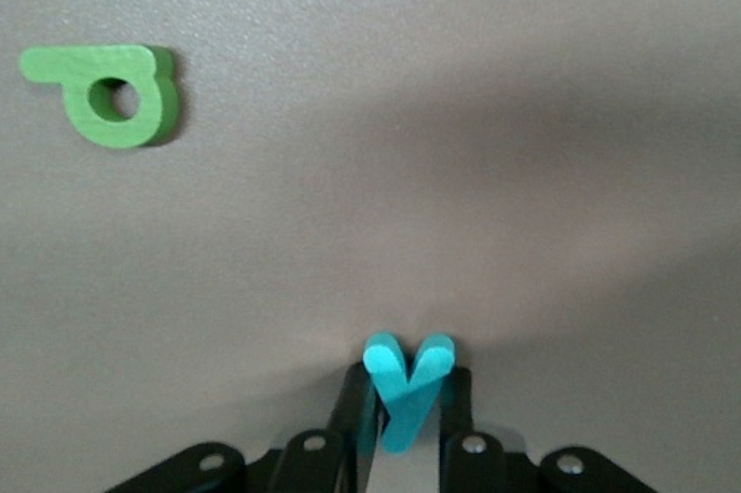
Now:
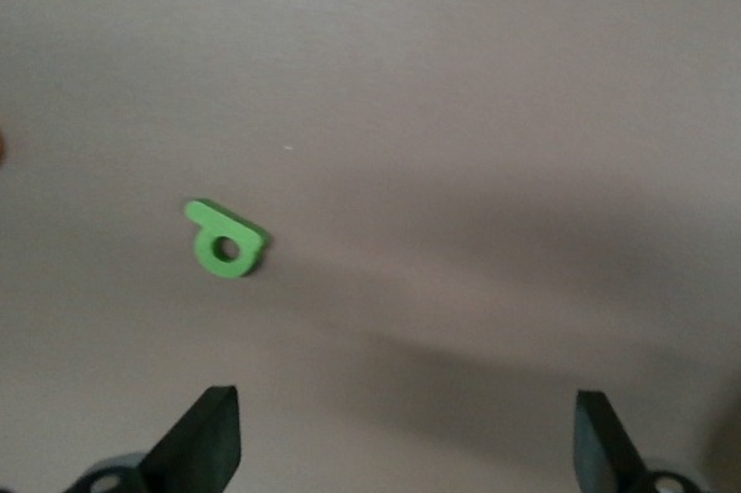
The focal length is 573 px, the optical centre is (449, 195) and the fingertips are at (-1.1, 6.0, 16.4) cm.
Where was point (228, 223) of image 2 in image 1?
[93, 55]
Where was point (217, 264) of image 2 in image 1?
[111, 129]
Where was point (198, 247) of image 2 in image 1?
[72, 114]
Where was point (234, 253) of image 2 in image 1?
[133, 101]
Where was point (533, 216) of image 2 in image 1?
out of view
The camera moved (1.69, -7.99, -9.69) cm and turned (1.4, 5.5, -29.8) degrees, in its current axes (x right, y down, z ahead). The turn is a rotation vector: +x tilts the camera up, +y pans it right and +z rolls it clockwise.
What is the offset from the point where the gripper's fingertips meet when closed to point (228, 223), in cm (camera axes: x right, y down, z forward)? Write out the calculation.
Match in image 1: (93, 55)
Lens distortion: small
Corrected for the turn = (93, 55) rotated by (-1.4, -5.5, 29.8) degrees = (141, -119)
Shift in y = -119 - 223 = -342 px
Pixels from centre = -119 - 195 = -314 px
Depth = (focal length * move down - pixels from centre * move ahead) / shift = (573 * (-7.99) - (-314) * (-9.69)) / (-342) = (-4578.27 - 3042.66) / (-342) = -7620.93 / (-342) = 22.3 cm
Right of the camera = (x - centre x) * depth / focal length = (228 - 449) * 22.3 / 573 = -8.6 cm
Down from the camera = (y - centre y) * depth / focal length = (223 - 195) * 22.3 / 573 = 1.1 cm
Offset = (right, down, depth) - fingertips = (-8.6, 1.1, 22.3) - (-1.1, 6.0, 16.4) = (-7.5, -4.9, 5.9) cm
Would the fingertips close on that exact spot? no
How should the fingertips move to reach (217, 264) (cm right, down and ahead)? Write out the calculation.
Match in image 1: (111, 129)
Lens distortion: small
Corrected for the turn = (111, 129) rotated by (-1.4, -5.5, 29.8) degrees = (117, -43)
Shift in y = -43 - 264 = -307 px
Pixels from centre = -43 - 195 = -238 px
Depth = (focal length * move down - pixels from centre * move ahead) / shift = (573 * (-7.99) - (-238) * (-9.69)) / (-307) = (-4578.27 - 2306.22) / (-307) = -6884.49 / (-307) = 22.4 cm
Right of the camera = (x - centre x) * depth / focal length = (217 - 449) * 22.4 / 573 = -9.1 cm
Down from the camera = (y - centre y) * depth / focal length = (264 - 195) * 22.4 / 573 = 2.7 cm
Offset = (right, down, depth) - fingertips = (-9.1, 2.7, 22.4) - (-1.1, 6.0, 16.4) = (-8.0, -3.3, 6.0) cm
Would the fingertips close on that exact spot? no
